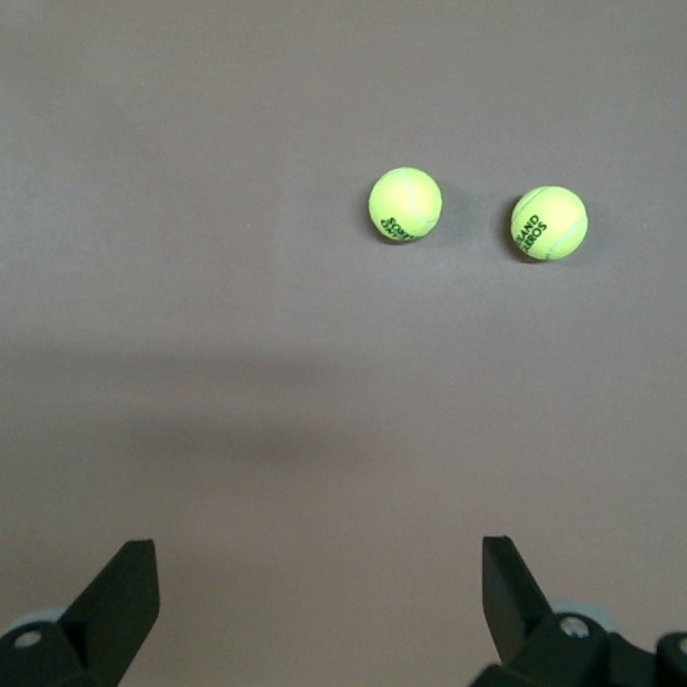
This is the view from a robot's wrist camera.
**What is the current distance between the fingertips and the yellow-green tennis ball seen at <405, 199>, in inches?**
I estimate 15.3 inches.

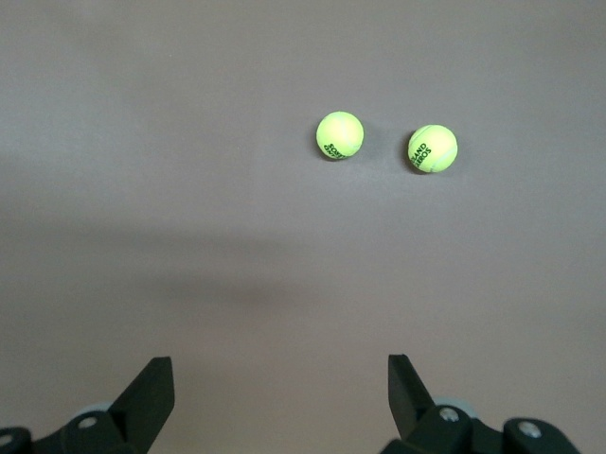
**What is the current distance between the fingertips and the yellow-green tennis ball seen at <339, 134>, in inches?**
I estimate 15.8 inches.

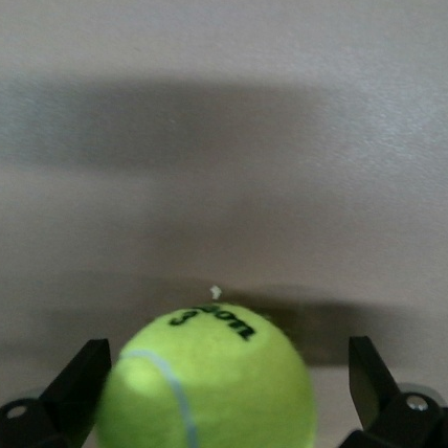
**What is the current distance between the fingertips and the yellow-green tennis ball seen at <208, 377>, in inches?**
I estimate 2.1 inches.

